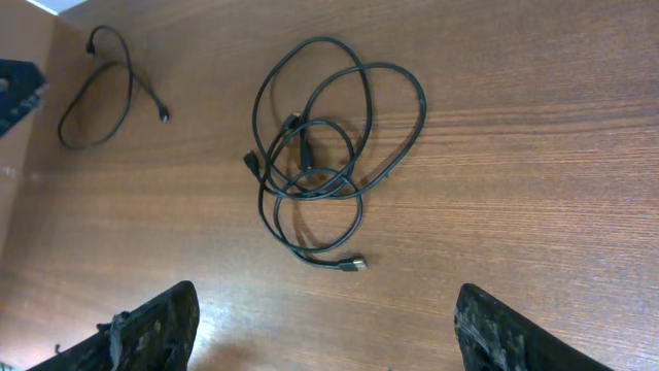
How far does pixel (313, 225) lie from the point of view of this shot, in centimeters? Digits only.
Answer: 40.3
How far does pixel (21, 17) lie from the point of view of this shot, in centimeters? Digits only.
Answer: 80.4
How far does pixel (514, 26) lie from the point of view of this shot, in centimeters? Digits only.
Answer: 34.1
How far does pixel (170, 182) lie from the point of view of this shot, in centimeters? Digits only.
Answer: 53.4
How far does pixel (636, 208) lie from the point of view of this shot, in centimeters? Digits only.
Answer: 27.1
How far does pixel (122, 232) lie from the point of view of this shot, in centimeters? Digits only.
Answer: 56.7
